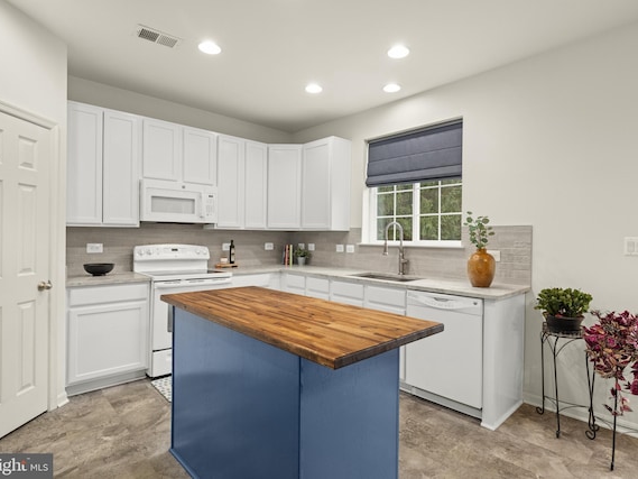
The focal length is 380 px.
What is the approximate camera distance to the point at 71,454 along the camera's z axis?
227cm

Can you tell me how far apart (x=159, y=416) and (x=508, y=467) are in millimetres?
2260

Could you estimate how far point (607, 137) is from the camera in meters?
2.58

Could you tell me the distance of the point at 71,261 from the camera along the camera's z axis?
141 inches

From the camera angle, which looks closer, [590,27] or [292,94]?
[590,27]

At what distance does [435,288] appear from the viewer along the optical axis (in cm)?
284

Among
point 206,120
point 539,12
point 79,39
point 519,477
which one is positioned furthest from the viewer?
point 206,120

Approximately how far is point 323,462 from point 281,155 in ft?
12.2

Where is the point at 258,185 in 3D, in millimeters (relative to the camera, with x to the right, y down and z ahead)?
(-707, -633, 4560)

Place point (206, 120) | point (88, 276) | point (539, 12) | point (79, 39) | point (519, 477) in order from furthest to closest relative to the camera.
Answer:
point (206, 120) → point (88, 276) → point (79, 39) → point (539, 12) → point (519, 477)

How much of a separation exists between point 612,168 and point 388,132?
2.04 metres

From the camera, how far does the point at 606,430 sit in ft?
8.15

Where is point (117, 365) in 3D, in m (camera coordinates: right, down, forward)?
(-1.66, 1.04, 3.25)

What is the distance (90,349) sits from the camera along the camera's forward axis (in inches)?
123

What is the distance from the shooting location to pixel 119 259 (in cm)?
384

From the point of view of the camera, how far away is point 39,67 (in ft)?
9.00

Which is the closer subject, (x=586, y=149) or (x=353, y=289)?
(x=586, y=149)

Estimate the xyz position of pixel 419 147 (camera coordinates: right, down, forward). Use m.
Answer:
(1.00, -0.91, 3.77)

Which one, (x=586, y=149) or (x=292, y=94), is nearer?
(x=586, y=149)

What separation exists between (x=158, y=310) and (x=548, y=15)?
3.66 metres

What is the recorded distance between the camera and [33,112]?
2653 millimetres

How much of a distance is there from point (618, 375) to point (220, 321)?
215 cm

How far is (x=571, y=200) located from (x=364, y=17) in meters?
1.95
